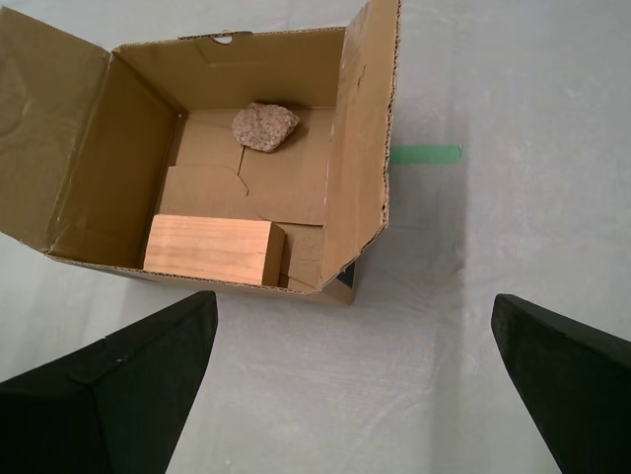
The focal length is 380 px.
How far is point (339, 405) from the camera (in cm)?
31.9
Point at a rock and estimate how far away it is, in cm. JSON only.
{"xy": [264, 127], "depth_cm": 38.1}
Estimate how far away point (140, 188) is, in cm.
39.7
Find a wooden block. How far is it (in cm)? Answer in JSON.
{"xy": [212, 250], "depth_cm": 33.7}
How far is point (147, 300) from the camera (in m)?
0.392
